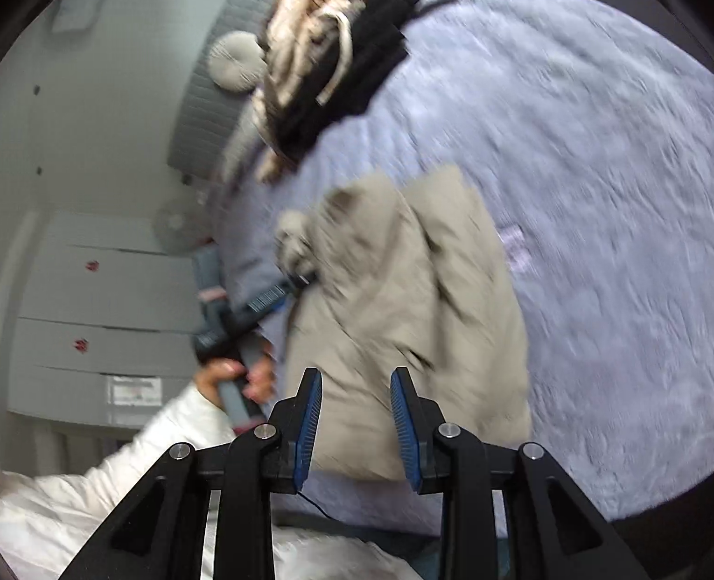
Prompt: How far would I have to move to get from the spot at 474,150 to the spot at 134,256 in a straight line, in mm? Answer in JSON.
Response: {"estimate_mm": 2571}

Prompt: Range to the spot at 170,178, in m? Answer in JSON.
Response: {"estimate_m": 1.884}

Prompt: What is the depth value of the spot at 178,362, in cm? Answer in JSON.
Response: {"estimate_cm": 188.2}

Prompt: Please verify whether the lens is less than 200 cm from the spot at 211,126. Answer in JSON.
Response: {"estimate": true}

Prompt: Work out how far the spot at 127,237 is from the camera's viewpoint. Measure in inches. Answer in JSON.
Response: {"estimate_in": 73.0}

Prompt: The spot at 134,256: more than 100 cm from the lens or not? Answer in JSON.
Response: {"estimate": true}

